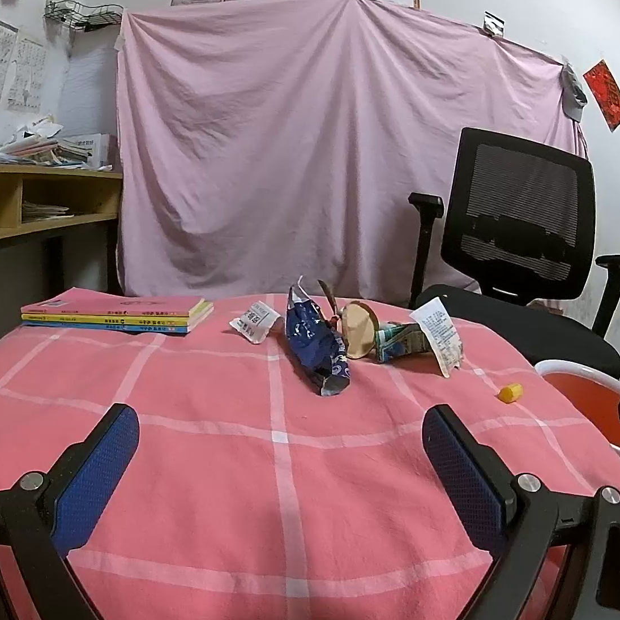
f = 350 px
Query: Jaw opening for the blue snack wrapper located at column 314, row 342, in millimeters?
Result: It measures about 42 mm.
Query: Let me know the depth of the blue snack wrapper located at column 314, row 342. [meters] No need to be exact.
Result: About 0.29 m.
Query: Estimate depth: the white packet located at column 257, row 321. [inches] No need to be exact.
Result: The white packet located at column 257, row 321 sits about 13 in away.
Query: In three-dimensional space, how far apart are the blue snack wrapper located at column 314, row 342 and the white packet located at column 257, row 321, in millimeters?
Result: Around 64 mm.
